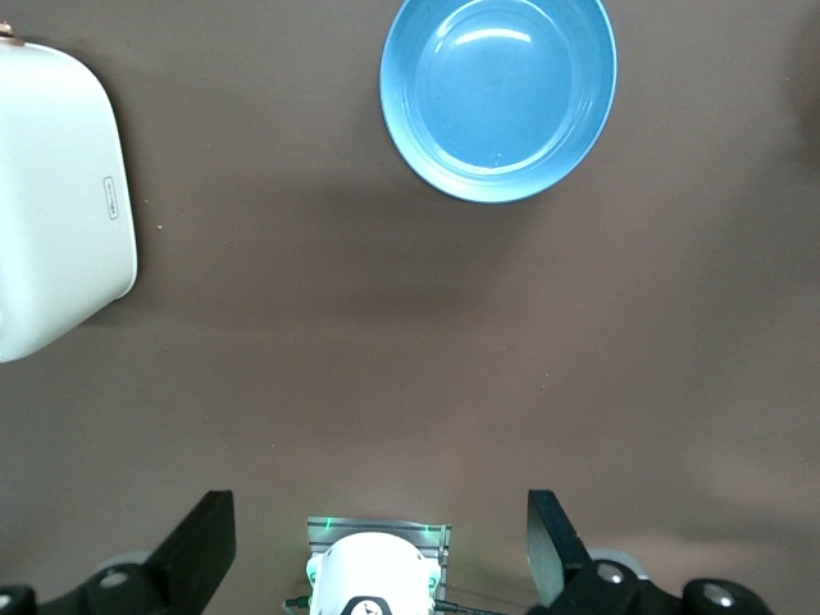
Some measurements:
Forward gap along the tool axis between gripper tips and the blue plate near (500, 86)? In centimetres, please.

29.1 cm from the fingertips.

To get my fingers lined up with the blue plate, which way and how far do I move sideways? In centimetres, please.

8.5 cm to the right, more or less.

